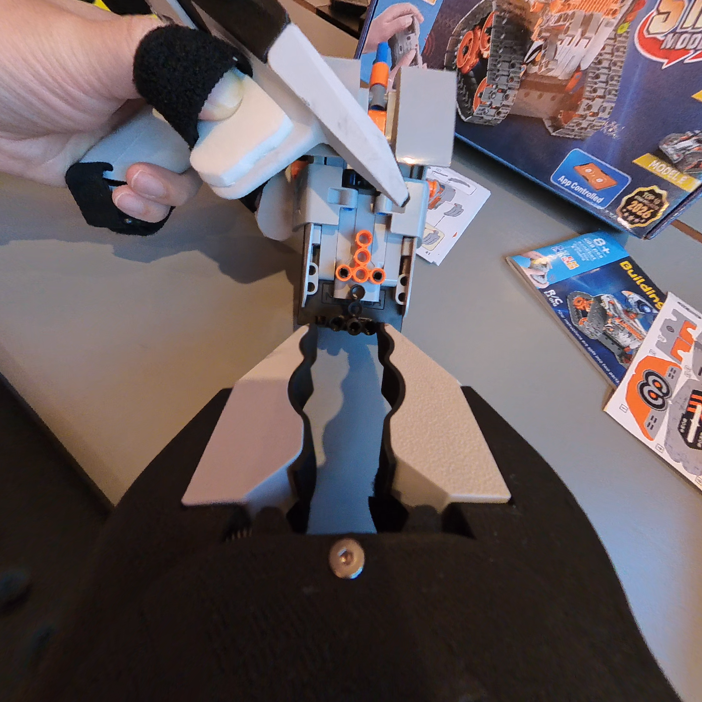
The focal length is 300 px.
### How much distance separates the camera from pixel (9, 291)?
About 0.163 m

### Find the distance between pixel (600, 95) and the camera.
About 0.229 m

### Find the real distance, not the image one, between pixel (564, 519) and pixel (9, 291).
About 0.261 m

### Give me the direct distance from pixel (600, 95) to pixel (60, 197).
About 0.398 m

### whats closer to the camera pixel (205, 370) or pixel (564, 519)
Pixel (564, 519)

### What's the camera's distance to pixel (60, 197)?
About 0.198 m

